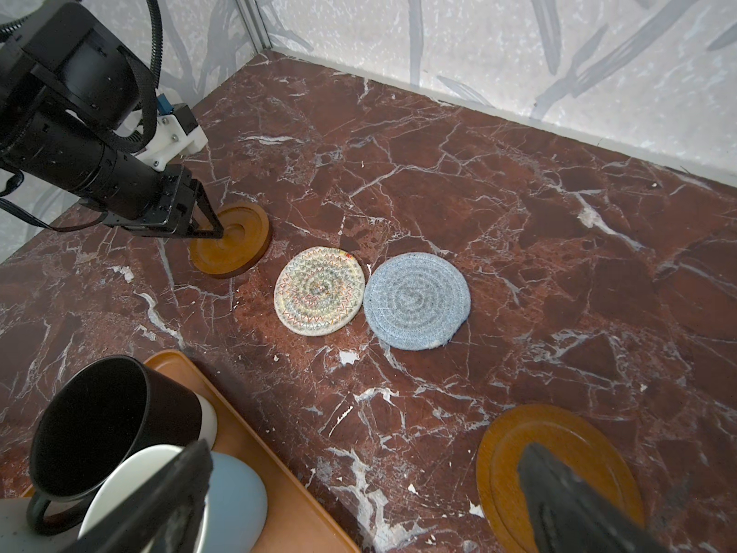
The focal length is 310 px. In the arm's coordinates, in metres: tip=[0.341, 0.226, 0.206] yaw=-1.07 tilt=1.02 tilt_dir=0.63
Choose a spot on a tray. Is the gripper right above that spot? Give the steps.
Tray: pixel (299, 526)
Going straight down, the gripper lands at: (403, 471)
Offset right in the image ≈ -0.086 m
Offset up in the image ≈ -0.036 m
Image right, in the arm's axes = (cos(yaw), sin(yaw)) = (cos(-1.07), sin(-1.07)) = (0.480, -0.877)
Image up, in the arm's axes = (-sin(yaw), cos(yaw)) = (0.877, 0.480)
Move = offset right * image right + offset up * image up = -0.086 * (0.480, -0.877) + (-0.036) * (0.877, 0.480) = (-0.073, 0.058) m
Goal = tip + move = (0.341, 0.226) + (-0.073, 0.058) = (0.268, 0.284) m
Distance to move = sqrt((-0.073)^2 + 0.058^2) = 0.093 m
Lined up (within 0.02 m)? 0.093 >= 0.02, so no
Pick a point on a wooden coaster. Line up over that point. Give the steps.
Wooden coaster: pixel (225, 256)
Going straight down, the gripper lands at: (403, 471)
Offset right in the image ≈ -0.206 m
Offset up in the image ≈ 0.222 m
Image right, in the arm's axes = (cos(yaw), sin(yaw)) = (cos(-1.07), sin(-1.07)) = (0.480, -0.877)
Image up, in the arm's axes = (-sin(yaw), cos(yaw)) = (0.877, 0.480)
Move = offset right * image right + offset up * image up = -0.206 * (0.480, -0.877) + 0.222 * (0.877, 0.480) = (0.096, 0.287) m
Goal = tip + move = (0.341, 0.226) + (0.096, 0.287) = (0.437, 0.513) m
Distance to move = sqrt(0.096^2 + 0.287^2) = 0.303 m
Already lined up (within 0.02 m)? 0.303 >= 0.02, so no
